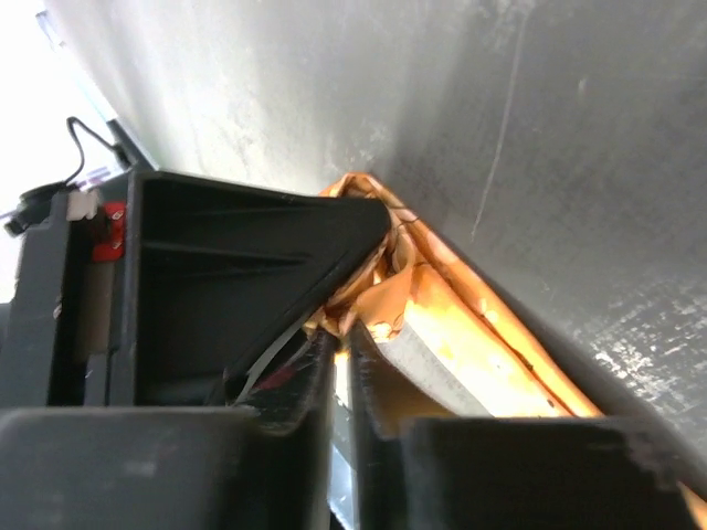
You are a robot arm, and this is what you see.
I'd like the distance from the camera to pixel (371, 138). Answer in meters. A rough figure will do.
~0.14 m

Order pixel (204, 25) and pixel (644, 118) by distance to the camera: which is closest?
Pixel (644, 118)

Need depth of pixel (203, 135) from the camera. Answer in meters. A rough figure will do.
~0.28 m

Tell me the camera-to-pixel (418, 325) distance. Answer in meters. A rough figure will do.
~0.17 m

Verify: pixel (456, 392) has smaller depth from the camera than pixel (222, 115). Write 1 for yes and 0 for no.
1

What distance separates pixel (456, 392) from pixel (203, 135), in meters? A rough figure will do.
~0.22 m

